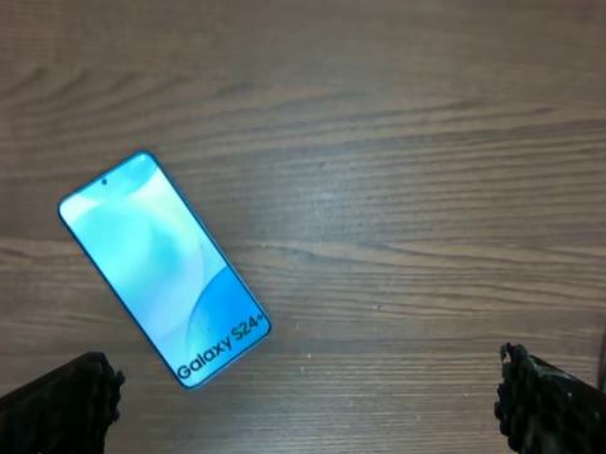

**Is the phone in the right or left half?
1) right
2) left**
2

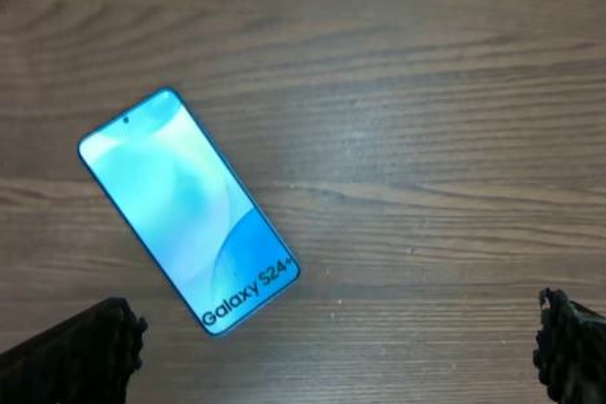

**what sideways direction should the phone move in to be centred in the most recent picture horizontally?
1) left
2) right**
2

